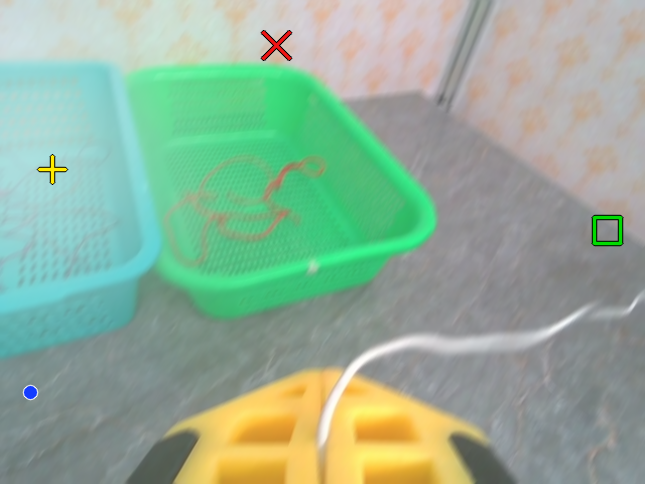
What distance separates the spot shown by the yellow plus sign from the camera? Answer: 47 cm
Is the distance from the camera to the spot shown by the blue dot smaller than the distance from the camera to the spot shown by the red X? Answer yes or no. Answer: yes
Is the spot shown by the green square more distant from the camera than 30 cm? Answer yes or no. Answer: yes
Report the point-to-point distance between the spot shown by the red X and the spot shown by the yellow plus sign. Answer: 36 cm
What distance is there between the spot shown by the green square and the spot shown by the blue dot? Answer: 71 cm
